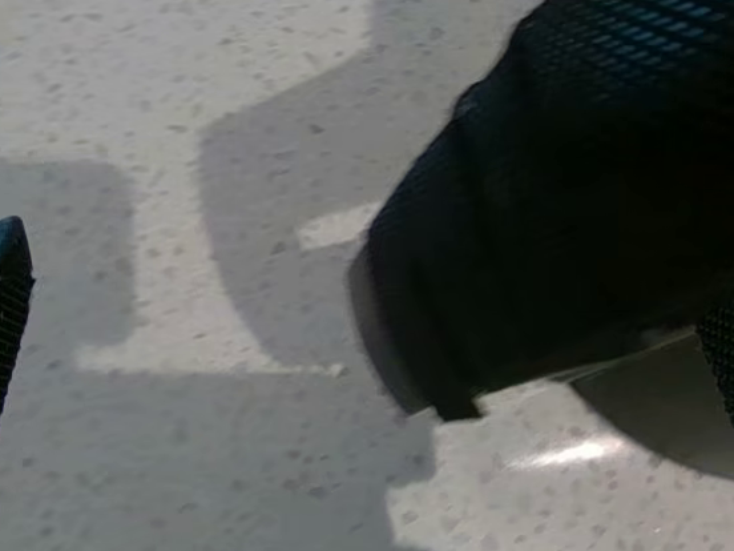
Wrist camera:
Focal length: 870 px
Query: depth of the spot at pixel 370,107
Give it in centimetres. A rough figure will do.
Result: About 26 centimetres.
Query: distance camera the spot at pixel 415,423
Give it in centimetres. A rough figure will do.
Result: I'd say 23 centimetres.
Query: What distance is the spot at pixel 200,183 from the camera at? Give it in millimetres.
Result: The depth is 243 millimetres.
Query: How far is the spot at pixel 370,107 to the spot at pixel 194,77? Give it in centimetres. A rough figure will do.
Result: About 5 centimetres apart.
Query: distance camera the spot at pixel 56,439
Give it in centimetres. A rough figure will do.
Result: The depth is 22 centimetres.
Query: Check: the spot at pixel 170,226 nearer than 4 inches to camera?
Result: nope
